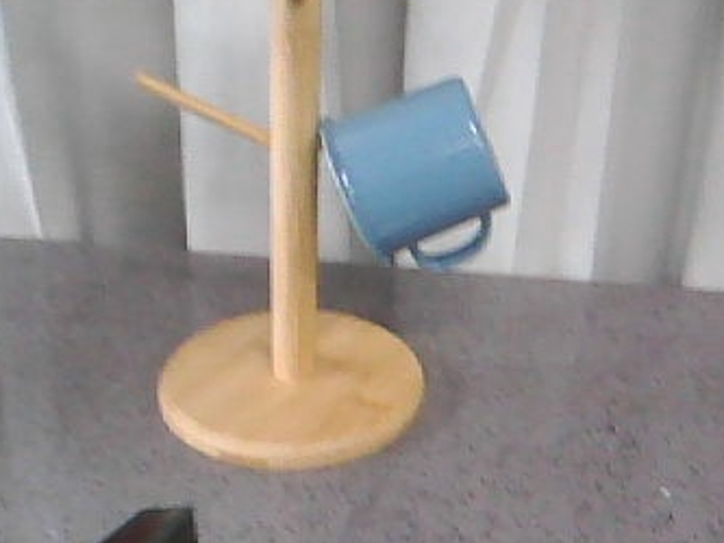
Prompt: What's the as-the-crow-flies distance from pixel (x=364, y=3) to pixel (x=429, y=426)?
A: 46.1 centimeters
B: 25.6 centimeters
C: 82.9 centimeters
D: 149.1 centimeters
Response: B

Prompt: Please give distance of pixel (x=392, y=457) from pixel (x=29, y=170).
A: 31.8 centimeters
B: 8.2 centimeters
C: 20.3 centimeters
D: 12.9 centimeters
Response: A

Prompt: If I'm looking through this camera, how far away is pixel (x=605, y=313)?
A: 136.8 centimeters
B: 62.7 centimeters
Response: B

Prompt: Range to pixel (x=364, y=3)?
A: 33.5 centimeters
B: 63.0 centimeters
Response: B

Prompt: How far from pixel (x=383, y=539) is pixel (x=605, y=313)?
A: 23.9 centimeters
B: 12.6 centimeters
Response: A

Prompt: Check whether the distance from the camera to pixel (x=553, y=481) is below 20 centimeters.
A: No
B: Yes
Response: A

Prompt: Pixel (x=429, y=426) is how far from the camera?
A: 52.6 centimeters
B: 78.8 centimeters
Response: A

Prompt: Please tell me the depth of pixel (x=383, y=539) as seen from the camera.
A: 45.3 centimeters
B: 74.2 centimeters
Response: A

